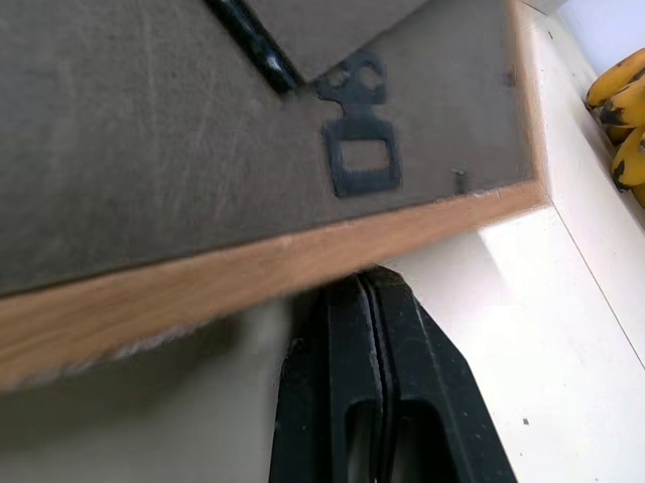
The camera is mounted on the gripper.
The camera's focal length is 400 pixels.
Of the spot at pixel (358, 103) and the spot at pixel (563, 121), the camera is farther from the spot at pixel (563, 121).
When the spot at pixel (469, 283) and the spot at pixel (208, 444) are compared by camera distance, the farther is the spot at pixel (469, 283).
In this image, the spot at pixel (534, 398) is behind the spot at pixel (251, 216) by roughly 0.06 meters.
The spot at pixel (534, 398) and the spot at pixel (251, 216) are 0.11 meters apart.
In the real scene, the spot at pixel (358, 103) and the spot at pixel (208, 444) are separated by 0.07 meters, point to point.
A string stretched from the spot at pixel (469, 283) to the spot at pixel (34, 274) would measure 0.11 meters.
